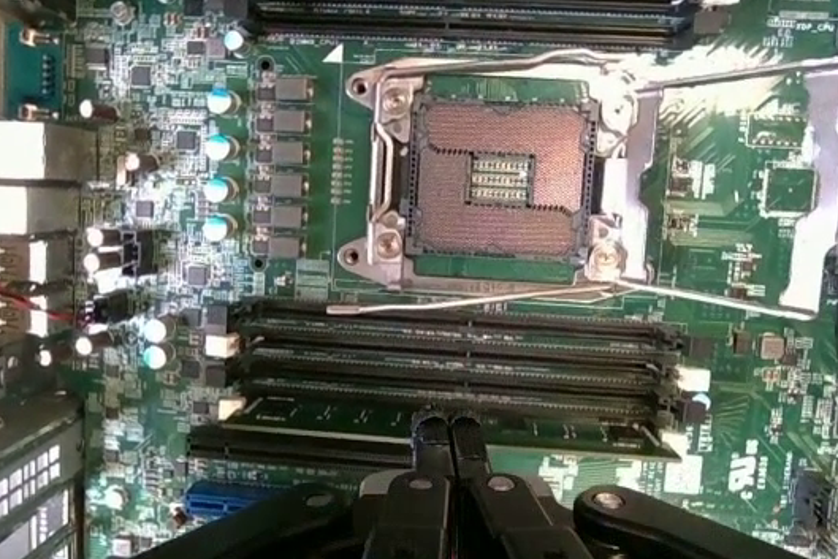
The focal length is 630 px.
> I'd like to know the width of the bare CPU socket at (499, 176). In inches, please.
2 inches.
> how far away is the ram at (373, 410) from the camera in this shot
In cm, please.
20 centimetres.
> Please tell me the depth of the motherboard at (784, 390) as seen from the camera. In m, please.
0.20 metres.
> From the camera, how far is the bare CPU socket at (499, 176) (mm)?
202 millimetres.
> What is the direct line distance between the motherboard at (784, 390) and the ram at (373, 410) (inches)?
5 inches.
